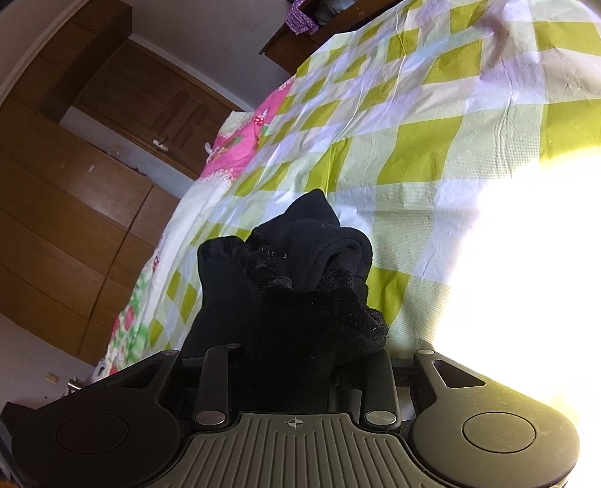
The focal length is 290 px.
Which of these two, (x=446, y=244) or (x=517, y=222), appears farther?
(x=446, y=244)

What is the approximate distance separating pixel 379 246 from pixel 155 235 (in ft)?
7.424

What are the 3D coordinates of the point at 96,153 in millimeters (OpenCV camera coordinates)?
(-1570, -728, 1769)

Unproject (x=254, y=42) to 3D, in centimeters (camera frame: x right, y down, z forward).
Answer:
(-34.6, -155.4, 182.0)

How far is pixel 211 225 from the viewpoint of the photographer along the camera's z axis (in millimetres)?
488

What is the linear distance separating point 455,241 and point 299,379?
0.291ft

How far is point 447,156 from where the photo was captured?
5.65 inches

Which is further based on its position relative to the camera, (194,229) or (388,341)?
(194,229)

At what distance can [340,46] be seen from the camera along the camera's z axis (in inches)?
20.04

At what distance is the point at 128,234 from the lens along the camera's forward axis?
1979mm

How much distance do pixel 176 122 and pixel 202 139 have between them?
0.330 metres

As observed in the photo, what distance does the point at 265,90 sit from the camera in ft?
7.967

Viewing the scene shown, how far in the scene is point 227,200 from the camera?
0.492 metres

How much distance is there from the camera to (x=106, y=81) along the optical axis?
81.56 inches

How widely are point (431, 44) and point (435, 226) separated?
24.3cm

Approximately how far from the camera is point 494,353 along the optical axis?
0.265 feet

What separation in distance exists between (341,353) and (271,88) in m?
2.697

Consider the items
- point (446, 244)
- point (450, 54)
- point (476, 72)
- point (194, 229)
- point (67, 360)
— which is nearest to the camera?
point (446, 244)

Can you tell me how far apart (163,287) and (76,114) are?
2.715 m

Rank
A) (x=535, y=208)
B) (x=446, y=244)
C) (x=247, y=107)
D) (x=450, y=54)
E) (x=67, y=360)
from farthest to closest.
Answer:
(x=247, y=107)
(x=67, y=360)
(x=450, y=54)
(x=446, y=244)
(x=535, y=208)

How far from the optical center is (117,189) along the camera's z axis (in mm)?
1896

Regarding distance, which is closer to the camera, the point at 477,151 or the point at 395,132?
the point at 477,151

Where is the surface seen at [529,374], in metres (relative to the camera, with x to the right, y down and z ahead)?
(0.076, 0.041, 0.066)
